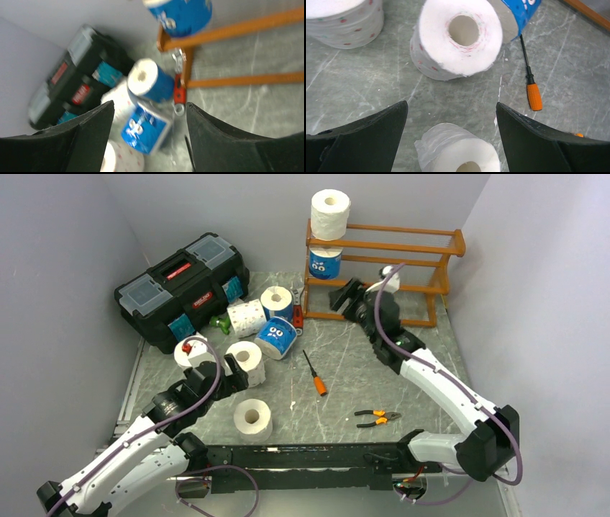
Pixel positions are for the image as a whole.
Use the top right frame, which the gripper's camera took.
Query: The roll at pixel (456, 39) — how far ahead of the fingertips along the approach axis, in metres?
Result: 0.087
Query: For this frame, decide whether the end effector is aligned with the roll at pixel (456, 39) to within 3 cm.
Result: yes
